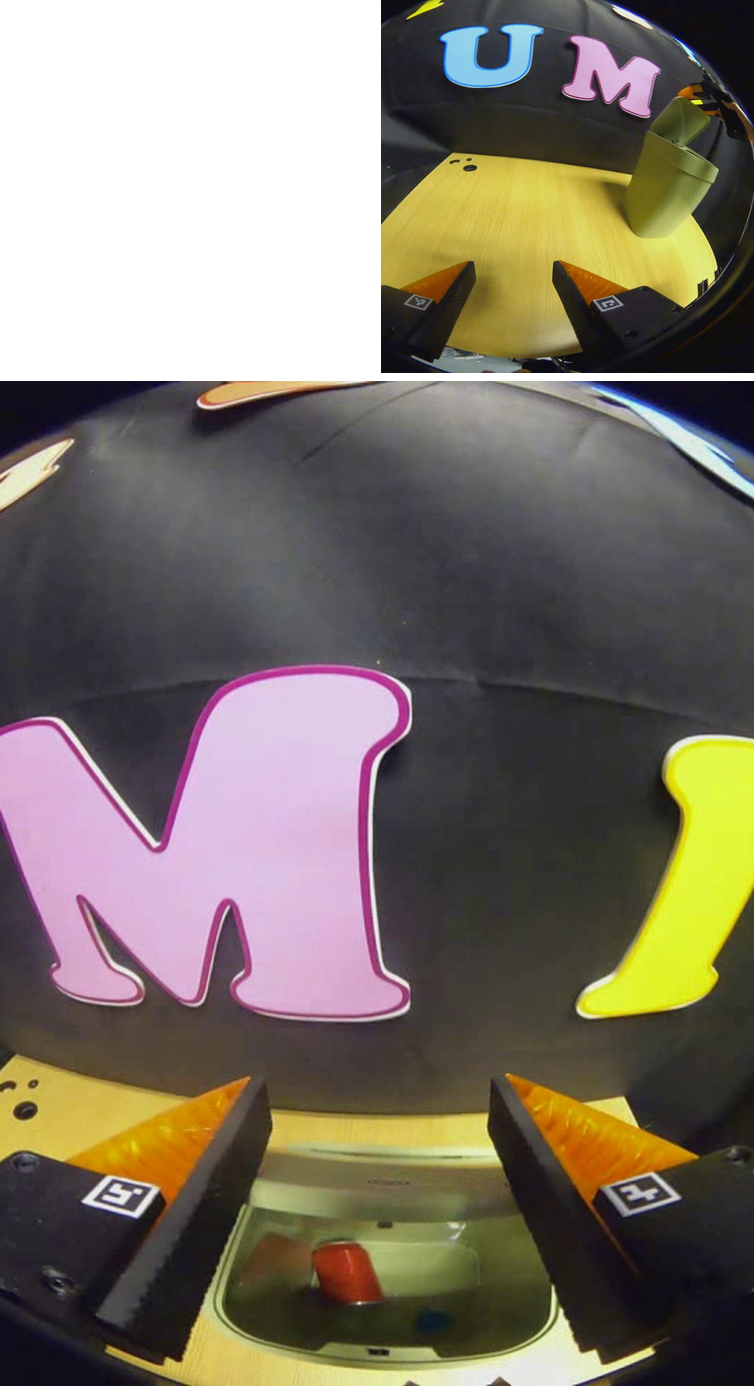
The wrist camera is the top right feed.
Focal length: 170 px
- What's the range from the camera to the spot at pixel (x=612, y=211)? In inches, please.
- About 20.8 inches
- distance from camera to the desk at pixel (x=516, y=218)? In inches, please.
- About 15.7 inches
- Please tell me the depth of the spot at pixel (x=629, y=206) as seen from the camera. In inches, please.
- About 19.5 inches
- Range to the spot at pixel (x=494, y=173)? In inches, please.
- About 22.1 inches
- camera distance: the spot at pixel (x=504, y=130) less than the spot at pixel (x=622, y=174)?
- Yes
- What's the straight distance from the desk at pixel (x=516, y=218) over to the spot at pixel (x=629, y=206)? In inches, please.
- About 13.5 inches
